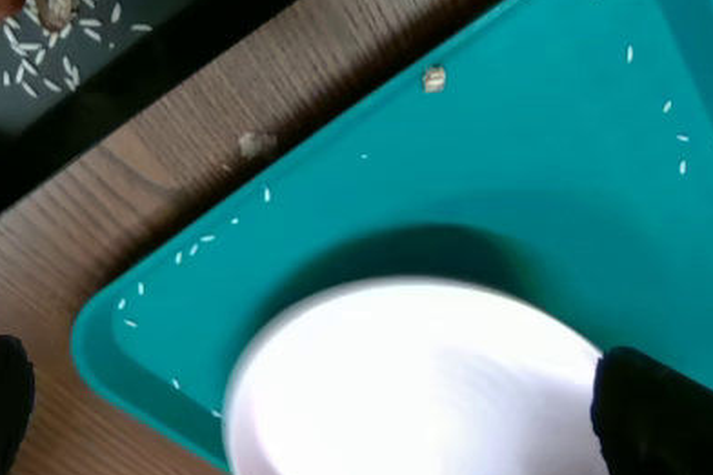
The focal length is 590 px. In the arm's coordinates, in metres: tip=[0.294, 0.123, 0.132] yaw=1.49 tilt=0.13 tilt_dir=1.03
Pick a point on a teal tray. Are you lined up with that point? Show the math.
Teal tray: pixel (501, 182)
Going straight down, the gripper lands at: (267, 63)
Offset right in the picture ≈ 0.098 m
Offset up in the picture ≈ -0.055 m
Picture right, in the arm's axes = (cos(yaw), sin(yaw)) = (cos(1.49), sin(1.49)) = (0.081, 0.997)
Picture up, in the arm's axes = (-sin(yaw), cos(yaw)) = (-0.997, 0.081)
Move = offset right × picture right + offset up × picture up = 0.098 × (0.081, 0.997) + (-0.055) × (-0.997, 0.081) = (0.063, 0.093) m
New position = tip + move = (0.294, 0.123) + (0.063, 0.093) = (0.357, 0.216) m
Distance to move = √(0.063² + 0.093²) = 0.112 m
Lined up (within 0.02 m)? 0.112 ≥ 0.02, so no
